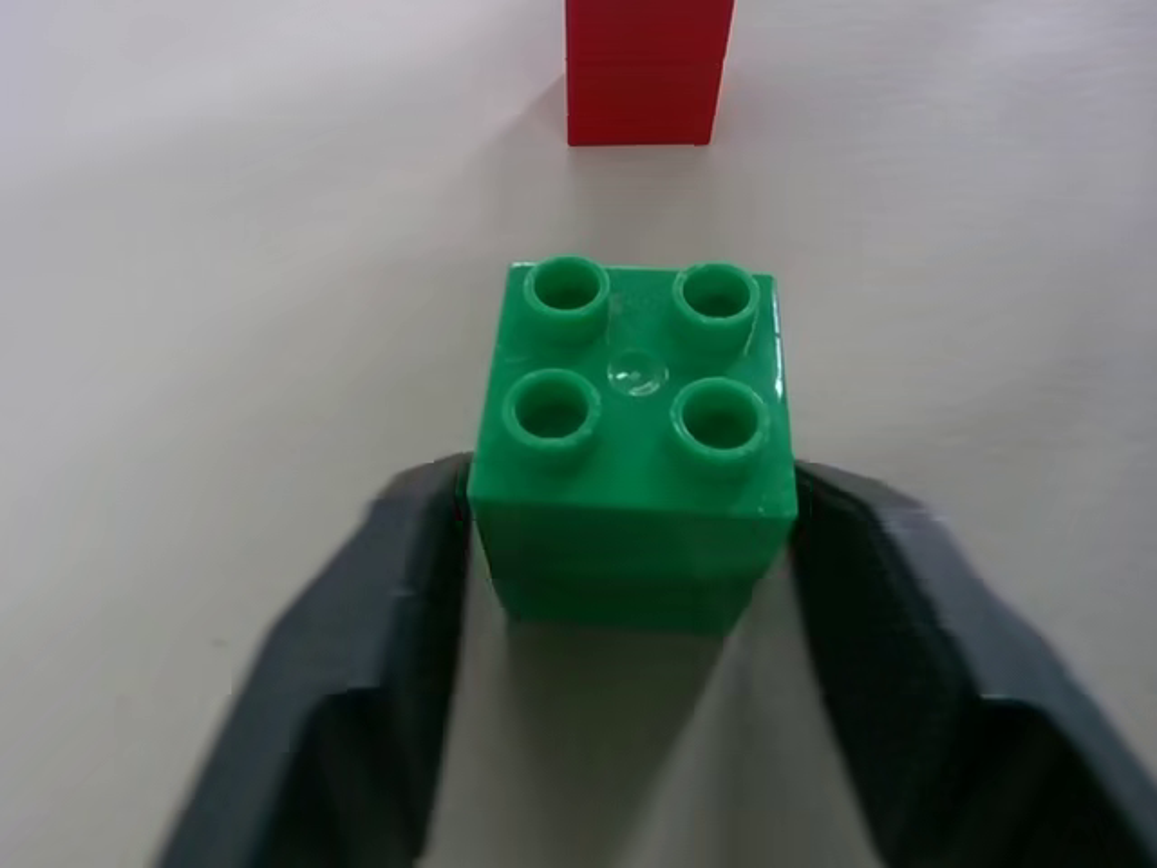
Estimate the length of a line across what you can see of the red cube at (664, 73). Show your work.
Physical size ≈ 3.1 cm
Endpoints: (566, 73), (722, 73)
Size in the image = 722 - 566 = 156 px
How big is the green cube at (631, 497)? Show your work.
Physical size ≈ 4.8 cm
Endpoints: (627, 625), (641, 267)
Size in the image = √((641 - 627)² + (625 - 267)²) = 358 px
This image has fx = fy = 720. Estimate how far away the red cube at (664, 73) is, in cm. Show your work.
Depth = focal length × physical size / size in the image = 720 × 3.1 / 156 = 14.3 cm
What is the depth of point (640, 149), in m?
0.155
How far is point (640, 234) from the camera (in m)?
0.143
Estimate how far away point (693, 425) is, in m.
0.080
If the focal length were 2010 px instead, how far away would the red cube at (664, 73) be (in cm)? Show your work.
Depth = focal length × physical size / size in the image = 2010 × 3.1 / 156 = 39.9 cm
